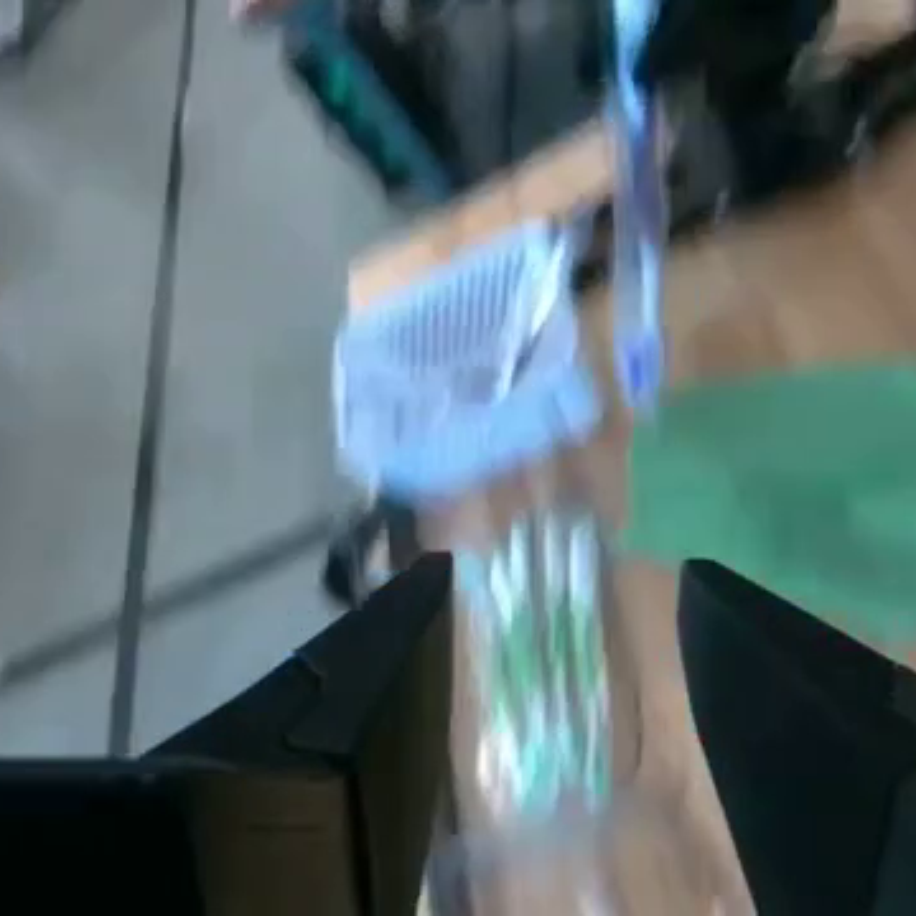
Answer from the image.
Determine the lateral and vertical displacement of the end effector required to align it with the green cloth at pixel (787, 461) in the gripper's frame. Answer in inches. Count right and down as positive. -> [6.7, 4.7]
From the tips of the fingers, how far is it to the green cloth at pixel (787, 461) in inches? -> 17.4
